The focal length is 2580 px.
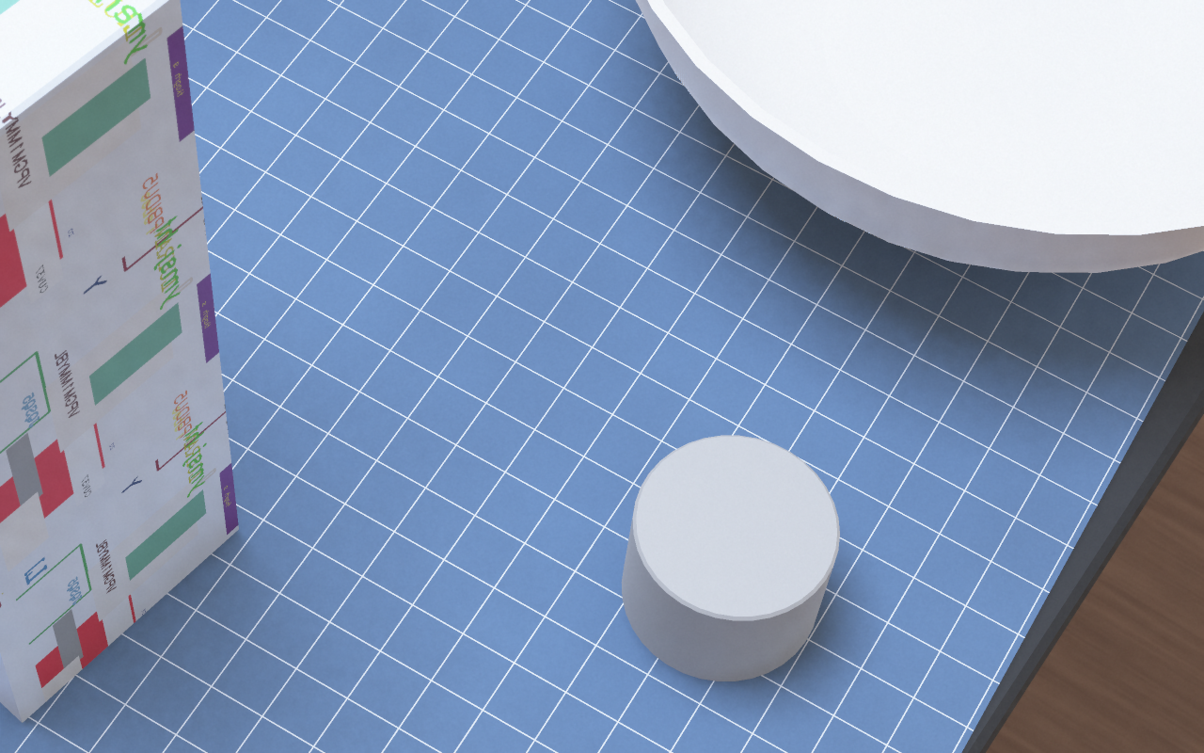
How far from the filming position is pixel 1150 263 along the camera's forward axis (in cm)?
53.7

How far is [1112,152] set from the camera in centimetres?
59.8

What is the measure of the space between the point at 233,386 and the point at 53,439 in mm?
112

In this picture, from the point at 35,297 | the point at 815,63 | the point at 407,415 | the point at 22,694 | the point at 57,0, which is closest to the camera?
the point at 57,0

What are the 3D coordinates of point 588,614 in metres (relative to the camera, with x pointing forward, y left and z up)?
(0.534, 0.003, -0.049)

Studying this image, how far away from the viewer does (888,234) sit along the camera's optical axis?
53.4cm

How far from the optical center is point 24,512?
45.4 centimetres

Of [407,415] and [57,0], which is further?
[407,415]

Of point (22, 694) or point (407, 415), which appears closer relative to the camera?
point (22, 694)

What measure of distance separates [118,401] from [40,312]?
1.76 inches

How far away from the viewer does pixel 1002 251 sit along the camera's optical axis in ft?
1.713

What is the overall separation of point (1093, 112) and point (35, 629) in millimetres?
274

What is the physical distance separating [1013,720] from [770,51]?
734mm

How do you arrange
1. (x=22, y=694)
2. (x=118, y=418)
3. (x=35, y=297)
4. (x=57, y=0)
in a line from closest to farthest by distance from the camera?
(x=57, y=0)
(x=35, y=297)
(x=118, y=418)
(x=22, y=694)

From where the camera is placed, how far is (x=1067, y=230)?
51.0cm

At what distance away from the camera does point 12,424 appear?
1.412 feet

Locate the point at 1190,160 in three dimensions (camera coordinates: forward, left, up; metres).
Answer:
(0.592, -0.135, 0.050)

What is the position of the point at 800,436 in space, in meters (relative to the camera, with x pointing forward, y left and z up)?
(0.559, -0.043, -0.013)

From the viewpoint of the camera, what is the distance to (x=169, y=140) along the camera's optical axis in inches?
16.21

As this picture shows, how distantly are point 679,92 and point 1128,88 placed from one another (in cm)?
10.6

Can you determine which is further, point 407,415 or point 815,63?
point 815,63

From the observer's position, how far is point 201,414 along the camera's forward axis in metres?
0.487
